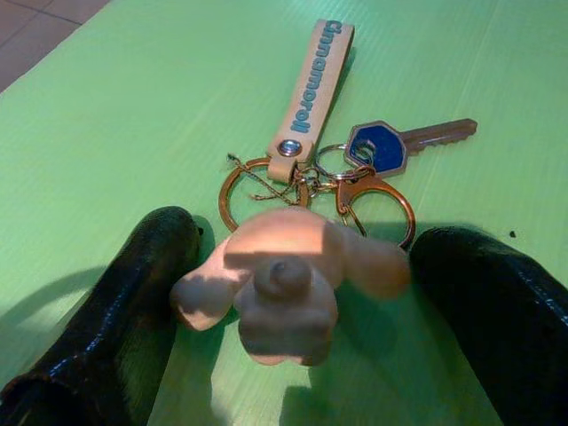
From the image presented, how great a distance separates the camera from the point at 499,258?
0.255 ft
